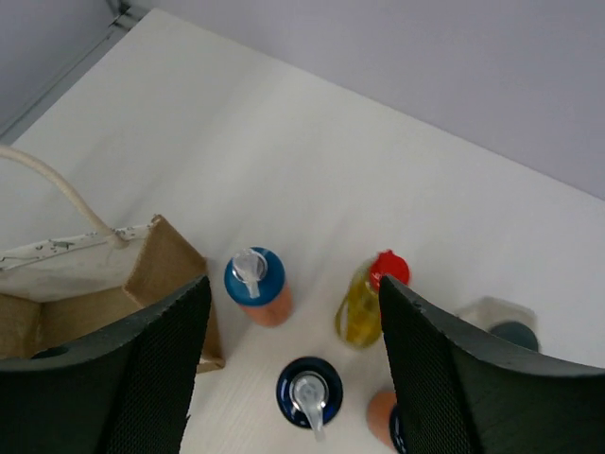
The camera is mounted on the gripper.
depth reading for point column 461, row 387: 7 cm
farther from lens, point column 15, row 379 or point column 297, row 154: point column 297, row 154
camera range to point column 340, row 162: 54 cm
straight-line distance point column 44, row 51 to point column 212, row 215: 45 cm
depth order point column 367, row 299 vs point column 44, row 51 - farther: point column 44, row 51
